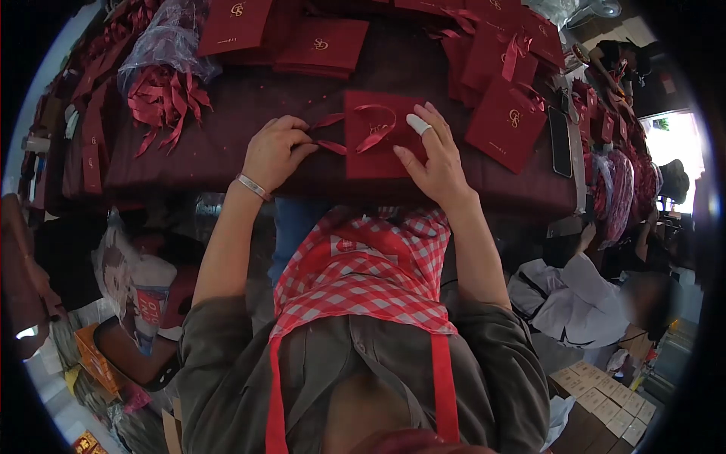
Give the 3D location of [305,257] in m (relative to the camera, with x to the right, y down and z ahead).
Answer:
(-0.098, 0.052, 0.440)

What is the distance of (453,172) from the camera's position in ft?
0.920

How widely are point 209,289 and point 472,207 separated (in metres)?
0.392

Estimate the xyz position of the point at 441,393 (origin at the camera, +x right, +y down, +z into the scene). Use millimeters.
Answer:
(75, 141, 156)

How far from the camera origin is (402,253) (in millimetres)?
498

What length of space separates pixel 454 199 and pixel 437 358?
204 mm

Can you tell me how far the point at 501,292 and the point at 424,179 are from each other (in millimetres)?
213

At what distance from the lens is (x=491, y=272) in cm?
29.9

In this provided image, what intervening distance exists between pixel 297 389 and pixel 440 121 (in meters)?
0.360

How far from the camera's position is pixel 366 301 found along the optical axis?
235 mm

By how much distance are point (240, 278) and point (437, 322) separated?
0.267 metres

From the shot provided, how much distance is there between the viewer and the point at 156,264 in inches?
18.31

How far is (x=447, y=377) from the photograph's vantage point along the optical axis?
16.9cm

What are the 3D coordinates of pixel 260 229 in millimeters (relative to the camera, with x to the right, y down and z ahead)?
(-545, -9, 1242)

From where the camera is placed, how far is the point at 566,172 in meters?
0.353

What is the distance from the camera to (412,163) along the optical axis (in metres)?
0.297

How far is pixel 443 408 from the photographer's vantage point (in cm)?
14.4

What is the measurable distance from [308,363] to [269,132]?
0.916ft
